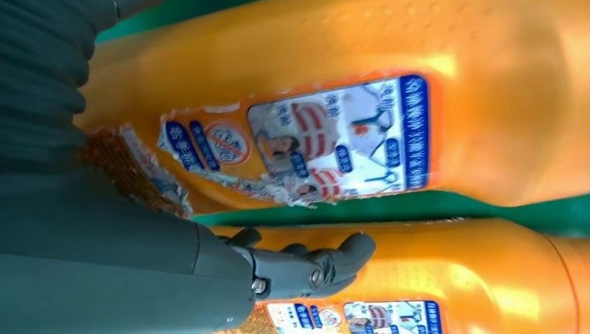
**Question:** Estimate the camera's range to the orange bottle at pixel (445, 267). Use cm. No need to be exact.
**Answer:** 20 cm.

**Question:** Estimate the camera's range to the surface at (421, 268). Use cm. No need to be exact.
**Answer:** 21 cm.

